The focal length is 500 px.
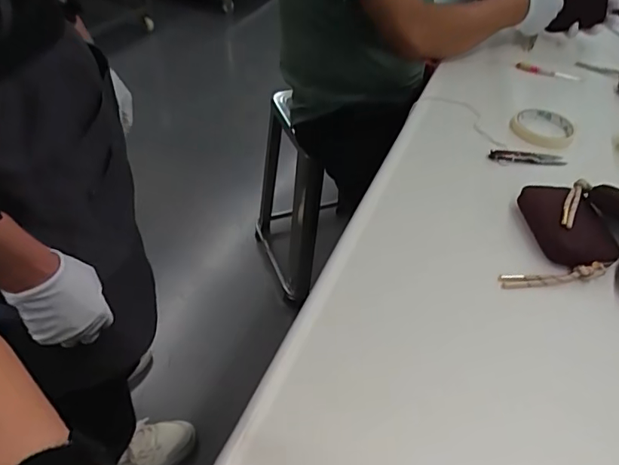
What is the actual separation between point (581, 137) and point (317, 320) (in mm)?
506

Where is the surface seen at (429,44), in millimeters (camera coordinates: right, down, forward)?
(212, -330, 870)

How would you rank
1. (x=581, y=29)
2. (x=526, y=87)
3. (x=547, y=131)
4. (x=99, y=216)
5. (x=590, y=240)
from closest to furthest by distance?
(x=590, y=240) < (x=99, y=216) < (x=547, y=131) < (x=526, y=87) < (x=581, y=29)

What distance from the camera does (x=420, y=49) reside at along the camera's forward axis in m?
0.872

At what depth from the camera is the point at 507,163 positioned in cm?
64.8

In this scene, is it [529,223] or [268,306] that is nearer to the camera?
[529,223]

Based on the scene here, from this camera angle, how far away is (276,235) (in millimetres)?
1778

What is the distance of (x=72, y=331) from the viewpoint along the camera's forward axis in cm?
57.4

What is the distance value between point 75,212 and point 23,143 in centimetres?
10.9

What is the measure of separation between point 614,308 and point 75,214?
1.962 feet

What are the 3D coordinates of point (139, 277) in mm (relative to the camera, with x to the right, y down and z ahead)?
(-280, 75, 857)

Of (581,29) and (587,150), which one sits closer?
(587,150)

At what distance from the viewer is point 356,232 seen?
0.529 meters

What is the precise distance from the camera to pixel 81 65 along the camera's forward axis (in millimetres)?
603

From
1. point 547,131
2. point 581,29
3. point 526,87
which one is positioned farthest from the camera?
point 581,29

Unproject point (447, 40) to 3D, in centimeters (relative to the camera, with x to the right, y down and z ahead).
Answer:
(24.5, -34.0, 87.3)

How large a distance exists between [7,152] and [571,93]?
0.827m

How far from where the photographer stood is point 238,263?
180.7 centimetres

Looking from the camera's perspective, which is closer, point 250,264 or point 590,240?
point 590,240

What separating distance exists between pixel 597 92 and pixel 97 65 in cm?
78.0

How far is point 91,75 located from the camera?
62.7cm

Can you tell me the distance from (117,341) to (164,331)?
30.88 inches

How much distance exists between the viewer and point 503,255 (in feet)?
1.773
